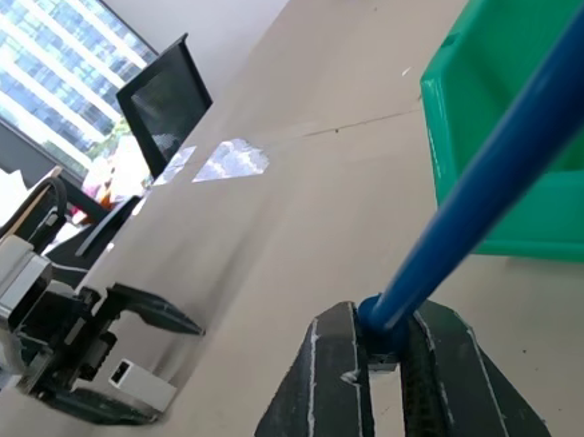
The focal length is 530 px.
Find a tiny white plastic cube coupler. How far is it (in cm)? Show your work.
Location: (130, 378)
Edge pixels: (115, 369), (170, 400)
Span in pixels = √((170 - 115)² + (400 - 369)²) = 63 px
Physical span ≈ 3.6 cm
Depth = focal length × physical span / span in pixels = 530 × 3.6 / 63 = 30.3 cm
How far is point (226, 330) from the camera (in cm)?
31.5
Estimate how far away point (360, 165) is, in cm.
32.6
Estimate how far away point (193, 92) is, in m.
1.028
